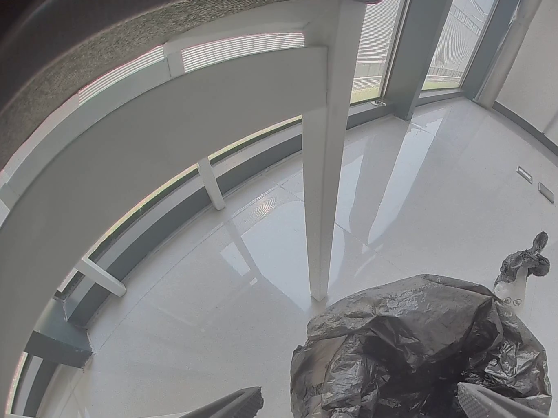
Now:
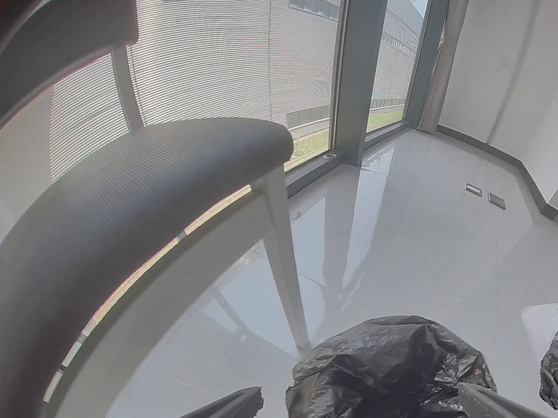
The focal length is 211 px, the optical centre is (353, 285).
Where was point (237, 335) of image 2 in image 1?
[244, 273]
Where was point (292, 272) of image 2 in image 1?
[331, 192]
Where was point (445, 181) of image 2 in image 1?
[496, 158]
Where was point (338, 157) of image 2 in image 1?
[388, 106]
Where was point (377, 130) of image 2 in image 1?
[432, 90]
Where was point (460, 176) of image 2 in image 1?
[512, 158]
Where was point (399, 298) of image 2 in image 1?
[434, 266]
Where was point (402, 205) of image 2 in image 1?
[450, 169]
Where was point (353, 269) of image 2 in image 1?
[388, 224]
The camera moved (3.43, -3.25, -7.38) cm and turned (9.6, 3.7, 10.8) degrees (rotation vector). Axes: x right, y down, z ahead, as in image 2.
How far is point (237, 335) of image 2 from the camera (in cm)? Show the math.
Same point in image 1: (244, 273)
Lens distortion: too large to triangulate
Estimated depth ≈ 47.7 cm
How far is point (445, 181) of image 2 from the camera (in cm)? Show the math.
Same point in image 1: (496, 158)
Lens distortion: too large to triangulate
Estimated depth ≈ 116.8 cm
